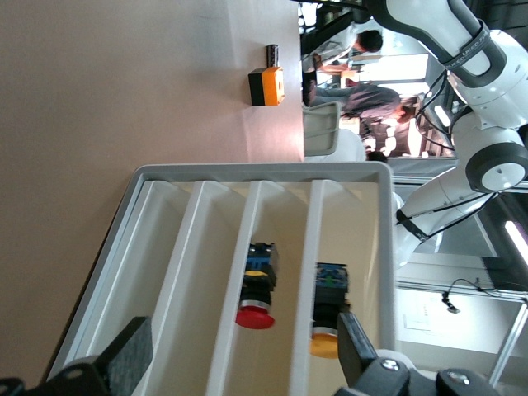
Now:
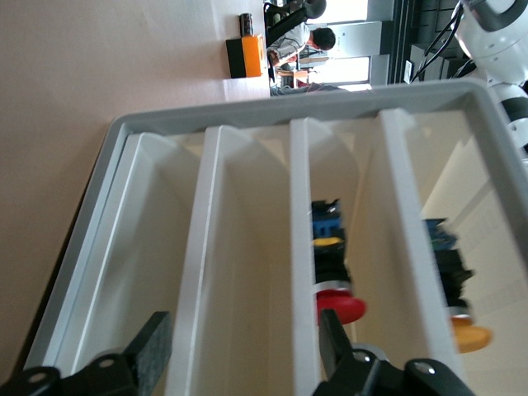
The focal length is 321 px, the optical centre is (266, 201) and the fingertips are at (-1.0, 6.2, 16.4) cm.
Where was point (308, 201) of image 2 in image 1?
[248, 244]
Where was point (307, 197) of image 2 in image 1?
[248, 241]
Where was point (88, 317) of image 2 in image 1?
[102, 314]
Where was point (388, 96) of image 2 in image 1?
[319, 170]
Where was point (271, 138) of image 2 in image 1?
[243, 188]
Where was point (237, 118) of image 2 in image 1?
[217, 175]
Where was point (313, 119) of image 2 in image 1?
[267, 181]
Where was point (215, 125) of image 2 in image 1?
[201, 180]
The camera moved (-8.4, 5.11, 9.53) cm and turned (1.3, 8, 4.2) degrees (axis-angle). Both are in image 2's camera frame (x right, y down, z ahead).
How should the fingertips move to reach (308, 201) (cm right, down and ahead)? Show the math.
Same point in image 1: (248, 244)
Lens distortion: small
With the camera's turn undone = (248, 244) rotated by (-1.3, -8, -4.2) degrees = (206, 255)
Parallax in x = 206 - 308 = -102 px
Pixels from centre = 206 - 266 = -60 px
Depth = (focal length * move right - pixels from centre * move ahead) / parallax = (321 * (-8.4) - (-60) * 9.53) / (-102) = (-2696.4 - (-571.8)) / (-102) = -2124.6 / (-102) = 20.8 cm
Right of the camera = (x - centre x) * depth / focal length = (308 - 266) * 20.8 / 321 = 2.7 cm
Down from the camera = (y - centre y) * depth / focal length = (201 - 201) * 20.8 / 321 = 0.0 cm
Offset = (right, down, depth) - fingertips = (2.7, 0.0, 20.8) - (-1.0, 6.2, 16.4) = (3.7, -6.2, 4.4) cm
Would the fingertips close on that exact spot? no
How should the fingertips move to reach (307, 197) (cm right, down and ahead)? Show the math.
Same point in image 1: (248, 241)
Lens distortion: small
With the camera's turn undone = (248, 241) rotated by (-1.3, -8, -4.2) degrees = (206, 252)
Parallax in x = 206 - 307 = -101 px
Pixels from centre = 206 - 266 = -60 px
Depth = (focal length * move right - pixels from centre * move ahead) / parallax = (321 * (-8.4) - (-60) * 9.53) / (-101) = (-2696.4 - (-571.8)) / (-101) = -2124.6 / (-101) = 21.0 cm
Right of the camera = (x - centre x) * depth / focal length = (307 - 266) * 21.0 / 321 = 2.7 cm
Down from the camera = (y - centre y) * depth / focal length = (197 - 201) * 21.0 / 321 = -0.3 cm
Offset = (right, down, depth) - fingertips = (2.7, -0.3, 21.0) - (-1.0, 6.2, 16.4) = (3.7, -6.5, 4.6) cm
Would the fingertips close on that exact spot? no
